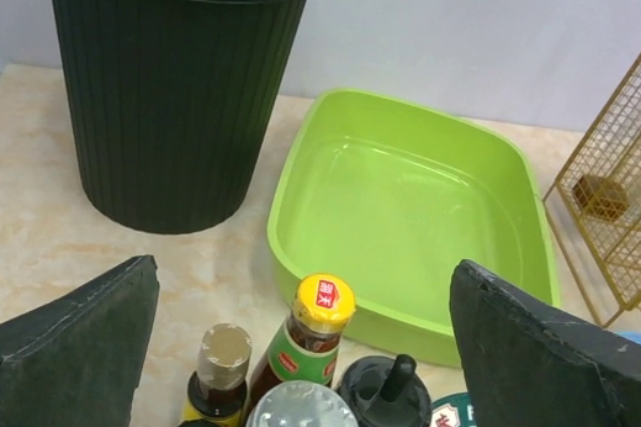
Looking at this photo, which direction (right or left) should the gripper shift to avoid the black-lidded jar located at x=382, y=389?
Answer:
left
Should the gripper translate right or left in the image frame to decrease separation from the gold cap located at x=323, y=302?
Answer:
right
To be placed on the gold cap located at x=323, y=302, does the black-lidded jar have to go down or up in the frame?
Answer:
up
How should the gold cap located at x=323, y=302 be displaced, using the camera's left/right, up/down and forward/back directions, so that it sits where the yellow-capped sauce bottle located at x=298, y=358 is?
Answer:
left 0.013 meters, then down 0.034 meters, then forward 0.017 meters
